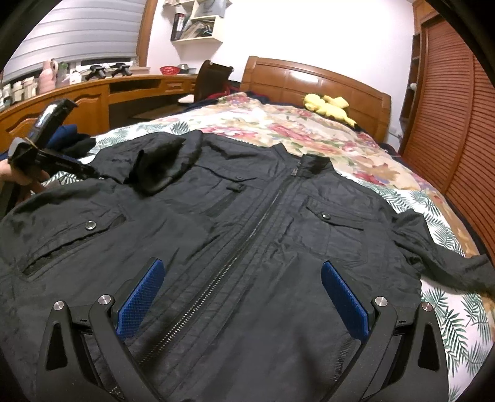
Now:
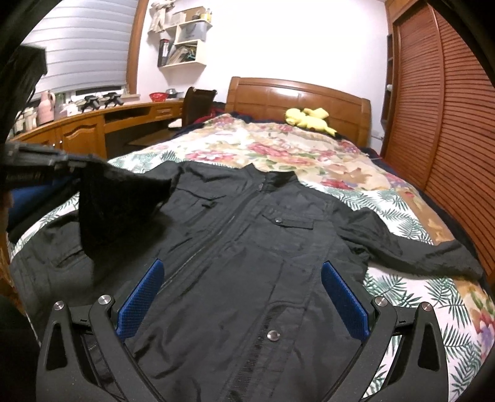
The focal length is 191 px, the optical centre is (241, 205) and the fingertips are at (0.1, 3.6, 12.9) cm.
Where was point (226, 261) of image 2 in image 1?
[276, 275]
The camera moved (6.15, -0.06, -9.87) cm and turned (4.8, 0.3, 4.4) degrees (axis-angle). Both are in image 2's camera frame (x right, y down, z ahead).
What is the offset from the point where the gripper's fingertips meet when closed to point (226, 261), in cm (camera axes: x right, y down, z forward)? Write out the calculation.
In image 1: (276, 275)
Lens distortion: small
Corrected for the turn = (276, 275) rotated by (-4.8, -0.3, -4.4) degrees = (282, 291)
Parallax in x = 282 - 226 = 56 px
Pixels from centre = 282 - 241 = 41 px
Depth = (focal length * move right - pixels from centre * move ahead) / parallax = (191 * 6.15 - 41 * (-9.87)) / 56 = (1174.65 - (-404.67)) / 56 = 1579.32 / 56 = 28.2 cm
Right of the camera ≈ -2.4 cm
Down from the camera ≈ 8.5 cm
From the fingertips = (right, down, depth) - fingertips = (-2.4, 8.5, 28.2) - (0.1, 3.6, 12.9) = (-2.5, 4.9, 15.3) cm
Between the fingers? no
